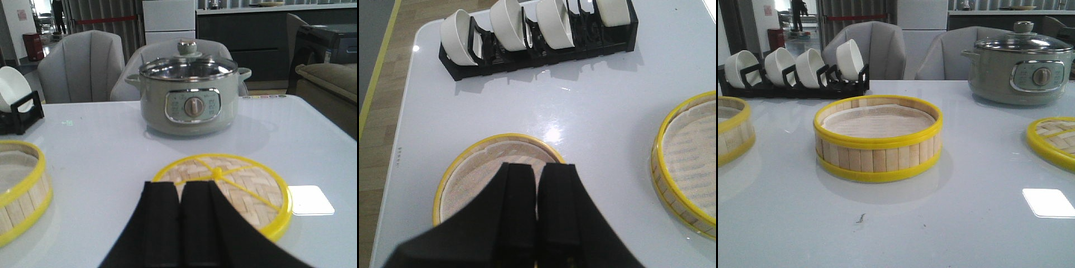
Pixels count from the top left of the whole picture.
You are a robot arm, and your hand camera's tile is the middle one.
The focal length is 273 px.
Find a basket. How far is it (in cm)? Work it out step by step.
Location: (688, 162)
Opposite edges: (683, 102), (683, 223)
Apparent span = 223 − 102 = 121 px
Physical span ≈ 18.1 cm
Distance from the camera = focal length × physical span ÷ apparent span = 273 × 18.1 ÷ 121 = 40.8 cm
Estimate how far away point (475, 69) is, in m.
0.609
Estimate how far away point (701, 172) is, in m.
0.411
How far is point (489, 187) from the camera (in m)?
0.092
